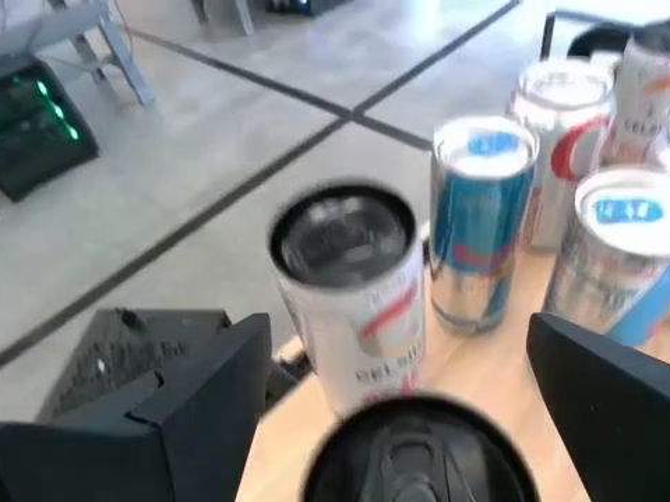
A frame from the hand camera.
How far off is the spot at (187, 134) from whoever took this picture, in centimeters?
~226.5 centimeters
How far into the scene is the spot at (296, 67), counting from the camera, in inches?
~101.9 inches
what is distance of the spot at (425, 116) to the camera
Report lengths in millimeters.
~1973 millimeters
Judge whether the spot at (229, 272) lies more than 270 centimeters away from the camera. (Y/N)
N
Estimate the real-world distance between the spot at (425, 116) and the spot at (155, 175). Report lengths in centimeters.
~122.0 centimeters
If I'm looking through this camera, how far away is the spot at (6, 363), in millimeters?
~1422 millimeters
